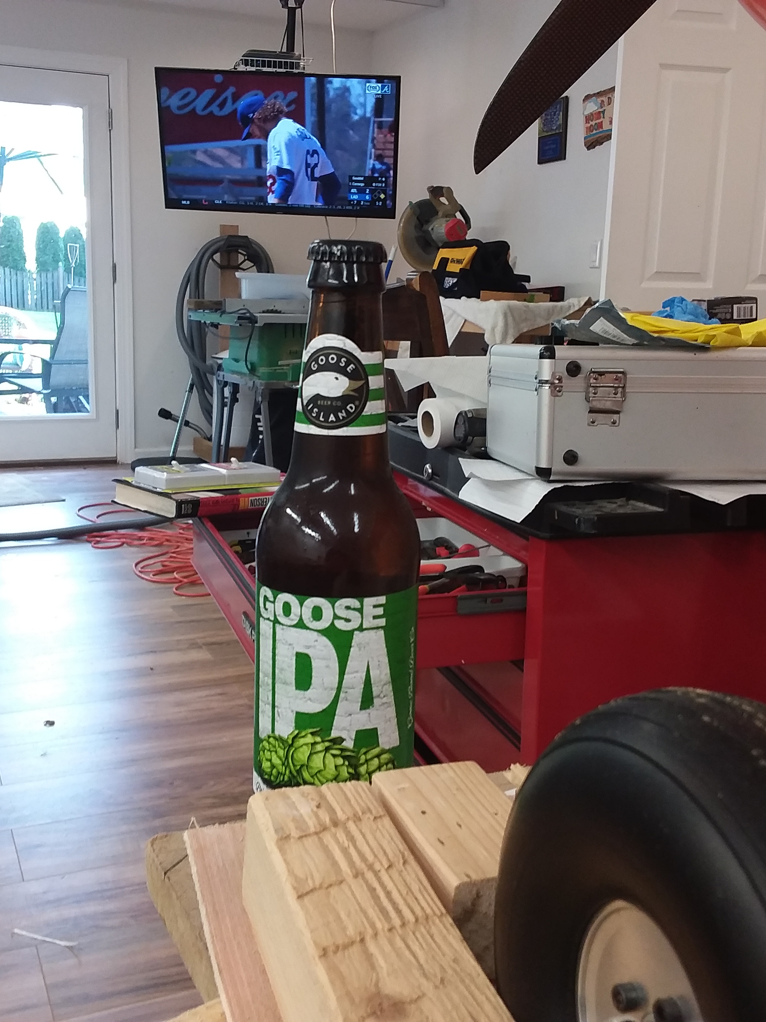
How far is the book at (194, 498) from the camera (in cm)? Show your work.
Endpoints: (114, 496), (268, 504)
Real span ≈ 22.2 cm
Apparent span = √((268 - 114)² + (504 - 496)²) = 154 px
Focal length ≈ 1060 px
Distance = focal length × real span / apparent span = 1060 × 22.2 / 154 = 152.8 cm
